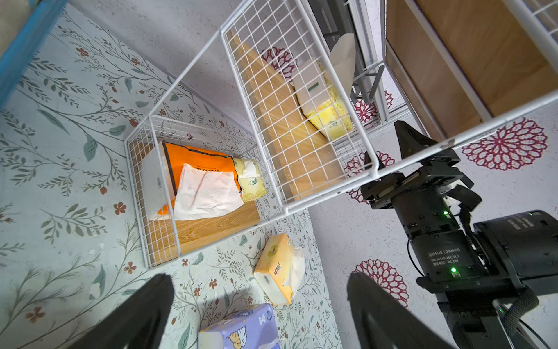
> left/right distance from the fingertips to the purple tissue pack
1.1 inches to the left
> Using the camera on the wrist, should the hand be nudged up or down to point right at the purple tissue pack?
down
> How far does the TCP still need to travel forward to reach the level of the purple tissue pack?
4.2 inches
